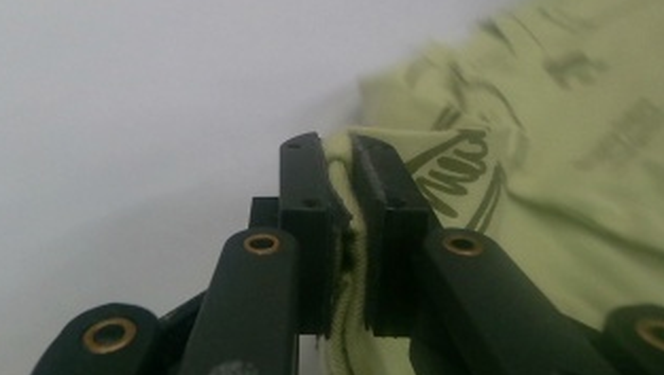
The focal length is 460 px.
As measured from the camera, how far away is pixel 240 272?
0.225 ft

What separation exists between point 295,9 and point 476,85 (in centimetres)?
11.2

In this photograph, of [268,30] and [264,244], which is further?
[268,30]

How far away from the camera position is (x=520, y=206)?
22.0 cm

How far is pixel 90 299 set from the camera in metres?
0.133

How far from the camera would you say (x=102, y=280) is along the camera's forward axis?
13.8cm

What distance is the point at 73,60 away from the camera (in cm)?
19.2

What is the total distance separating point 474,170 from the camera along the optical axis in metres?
0.210

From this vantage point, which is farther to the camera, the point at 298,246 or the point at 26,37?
the point at 26,37

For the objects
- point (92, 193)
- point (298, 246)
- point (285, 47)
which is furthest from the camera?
point (285, 47)

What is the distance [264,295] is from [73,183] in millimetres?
124

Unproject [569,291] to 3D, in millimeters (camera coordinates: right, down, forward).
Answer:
(95, 42, 198)

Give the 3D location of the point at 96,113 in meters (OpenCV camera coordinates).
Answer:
(-0.096, -0.030, 0.177)

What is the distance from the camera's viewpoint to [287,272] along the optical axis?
0.228 feet

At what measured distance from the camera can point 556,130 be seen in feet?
0.830

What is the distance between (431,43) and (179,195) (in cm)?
18.8

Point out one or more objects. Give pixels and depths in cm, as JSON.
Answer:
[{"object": "green fabric", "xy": [582, 126], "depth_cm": 25.6}]
